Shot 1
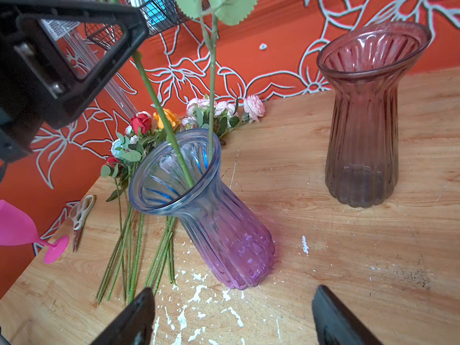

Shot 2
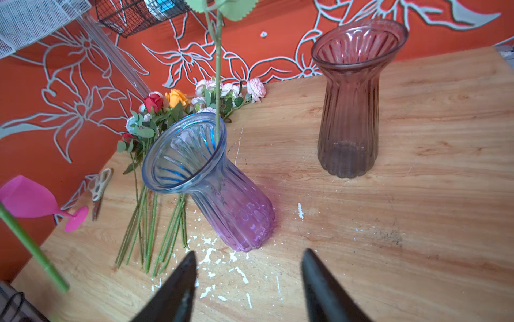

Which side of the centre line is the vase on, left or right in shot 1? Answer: right
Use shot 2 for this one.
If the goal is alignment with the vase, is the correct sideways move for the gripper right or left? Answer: right
